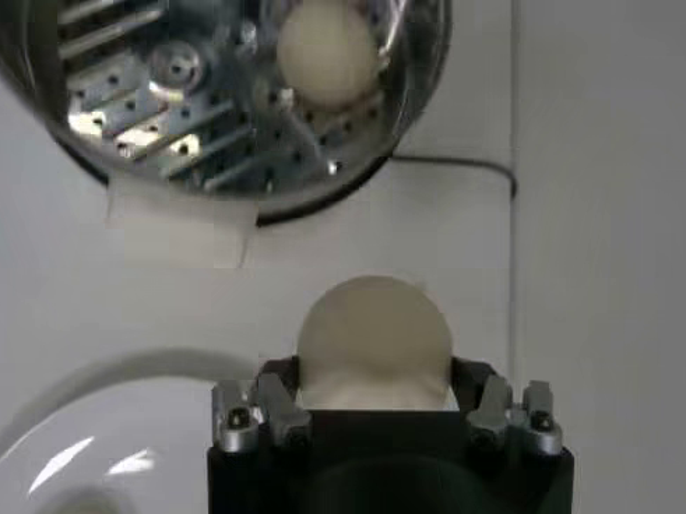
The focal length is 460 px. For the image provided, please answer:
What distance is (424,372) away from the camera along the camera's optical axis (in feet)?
0.693

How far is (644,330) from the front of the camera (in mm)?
576

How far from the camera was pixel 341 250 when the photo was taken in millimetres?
504

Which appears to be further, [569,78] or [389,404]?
[569,78]

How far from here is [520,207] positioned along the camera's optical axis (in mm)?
560

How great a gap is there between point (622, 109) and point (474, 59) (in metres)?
0.230

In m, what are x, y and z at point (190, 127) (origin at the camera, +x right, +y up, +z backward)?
(-0.111, 0.094, -0.336)

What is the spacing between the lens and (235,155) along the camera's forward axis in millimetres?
339

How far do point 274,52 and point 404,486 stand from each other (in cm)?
32.6

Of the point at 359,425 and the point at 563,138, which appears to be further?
the point at 563,138

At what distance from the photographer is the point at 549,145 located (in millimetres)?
591

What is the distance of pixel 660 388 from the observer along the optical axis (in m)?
0.566

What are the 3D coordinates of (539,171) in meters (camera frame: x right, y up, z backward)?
(0.252, 0.110, -0.580)

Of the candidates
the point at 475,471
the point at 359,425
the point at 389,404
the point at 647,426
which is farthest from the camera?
the point at 647,426

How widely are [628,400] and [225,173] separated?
0.543 meters

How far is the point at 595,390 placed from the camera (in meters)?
0.544

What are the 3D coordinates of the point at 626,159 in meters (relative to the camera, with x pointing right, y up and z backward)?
(0.391, 0.134, -0.618)

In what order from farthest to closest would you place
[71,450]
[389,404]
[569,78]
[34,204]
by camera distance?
[569,78] → [34,204] → [71,450] → [389,404]

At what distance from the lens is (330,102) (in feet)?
1.118

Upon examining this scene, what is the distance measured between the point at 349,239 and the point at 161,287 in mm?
201

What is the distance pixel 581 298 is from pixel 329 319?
1.485ft

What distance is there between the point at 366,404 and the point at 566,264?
0.446m
